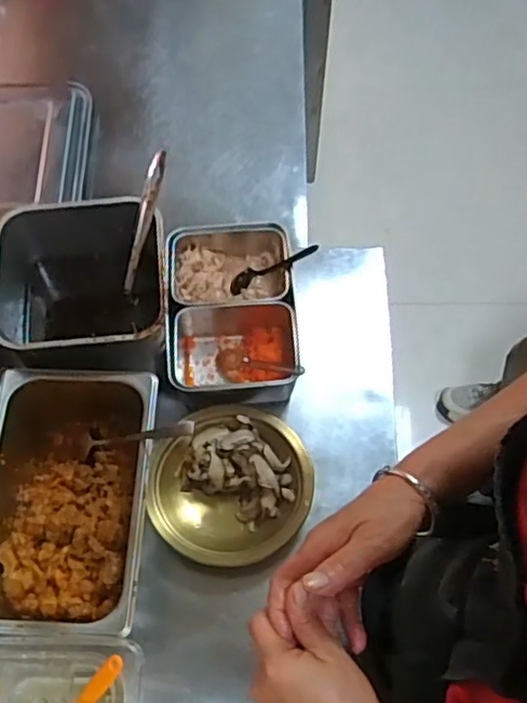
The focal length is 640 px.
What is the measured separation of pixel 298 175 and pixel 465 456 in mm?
610

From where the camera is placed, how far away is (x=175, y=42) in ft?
3.559

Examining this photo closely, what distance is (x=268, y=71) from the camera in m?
1.062

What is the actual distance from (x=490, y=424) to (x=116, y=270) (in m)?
0.495

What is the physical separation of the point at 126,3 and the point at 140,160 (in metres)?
0.345

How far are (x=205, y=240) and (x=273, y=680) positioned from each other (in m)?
0.550

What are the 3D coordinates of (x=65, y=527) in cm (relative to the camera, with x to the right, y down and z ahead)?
(-19.4, 17.3, 60.2)

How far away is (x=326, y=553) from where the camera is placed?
1.344 feet

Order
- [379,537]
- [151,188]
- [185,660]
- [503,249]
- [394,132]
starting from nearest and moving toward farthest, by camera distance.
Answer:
[379,537], [185,660], [151,188], [503,249], [394,132]

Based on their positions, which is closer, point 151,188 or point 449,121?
point 151,188

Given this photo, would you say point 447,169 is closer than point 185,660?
No

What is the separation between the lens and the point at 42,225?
2.431ft

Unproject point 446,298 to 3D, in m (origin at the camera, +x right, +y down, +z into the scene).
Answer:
(0.492, -0.129, 1.815)

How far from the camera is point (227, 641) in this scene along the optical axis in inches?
23.94

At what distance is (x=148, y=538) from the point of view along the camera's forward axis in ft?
2.192

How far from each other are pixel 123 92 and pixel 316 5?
1.718 ft

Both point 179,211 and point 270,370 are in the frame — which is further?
point 179,211

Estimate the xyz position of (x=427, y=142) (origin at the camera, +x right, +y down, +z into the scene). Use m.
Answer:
(0.471, -0.586, 2.031)

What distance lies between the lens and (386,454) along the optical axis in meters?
0.709

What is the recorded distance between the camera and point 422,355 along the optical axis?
5.583 feet

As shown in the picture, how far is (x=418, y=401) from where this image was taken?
5.464 ft

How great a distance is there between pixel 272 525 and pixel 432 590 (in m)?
0.208

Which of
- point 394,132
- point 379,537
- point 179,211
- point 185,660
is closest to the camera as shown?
point 379,537
